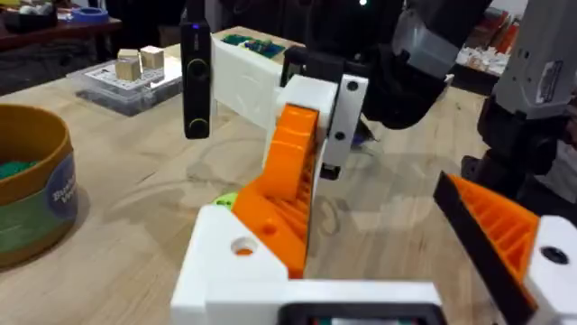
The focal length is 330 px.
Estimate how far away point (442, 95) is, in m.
0.780
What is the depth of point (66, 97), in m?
0.529
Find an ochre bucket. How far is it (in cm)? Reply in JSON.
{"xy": [32, 189], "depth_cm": 26.0}
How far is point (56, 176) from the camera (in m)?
0.277
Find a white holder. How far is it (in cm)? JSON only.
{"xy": [229, 262], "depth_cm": 10.0}
